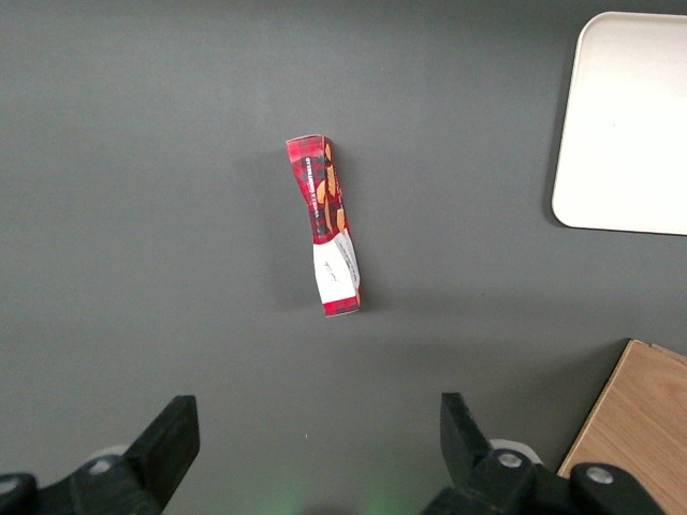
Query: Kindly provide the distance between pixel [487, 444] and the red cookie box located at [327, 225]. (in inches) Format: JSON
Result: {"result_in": 15.2}
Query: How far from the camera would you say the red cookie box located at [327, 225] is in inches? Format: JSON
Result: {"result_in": 19.1}
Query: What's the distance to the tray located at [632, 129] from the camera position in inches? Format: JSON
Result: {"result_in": 21.4}
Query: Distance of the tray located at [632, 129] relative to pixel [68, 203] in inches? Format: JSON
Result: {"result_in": 30.6}
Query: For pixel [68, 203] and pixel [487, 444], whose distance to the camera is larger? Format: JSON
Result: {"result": "pixel [68, 203]"}
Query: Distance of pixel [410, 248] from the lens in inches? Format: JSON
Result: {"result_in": 23.1}
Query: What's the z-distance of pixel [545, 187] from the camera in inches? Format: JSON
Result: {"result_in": 22.2}
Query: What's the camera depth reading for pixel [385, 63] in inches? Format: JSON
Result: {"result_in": 21.2}
